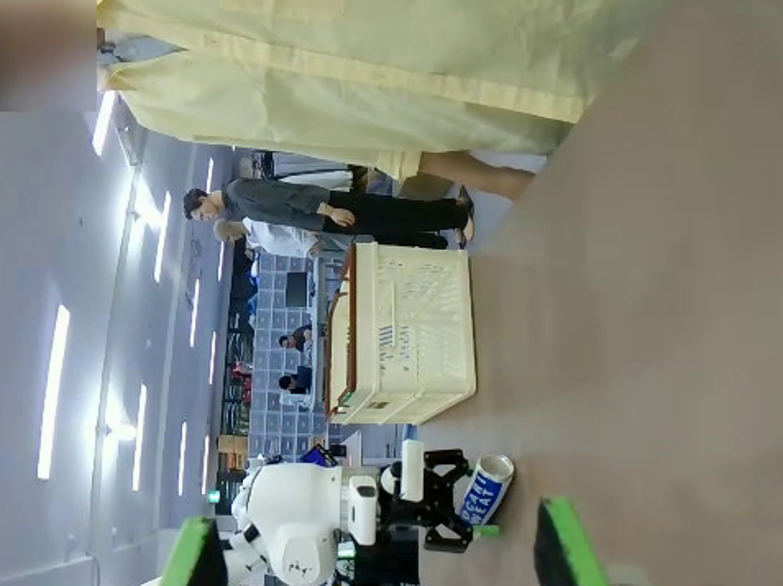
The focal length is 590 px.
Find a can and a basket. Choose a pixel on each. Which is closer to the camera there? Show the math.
Can: pixel (494, 470), depth ≈ 78.6 cm
Basket: pixel (401, 355), depth ≈ 92.4 cm
Compare the depths: 78.6 < 92.4
Answer: can
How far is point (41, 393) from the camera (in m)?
3.291
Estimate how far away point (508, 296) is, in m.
0.817
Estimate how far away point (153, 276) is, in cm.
530.6
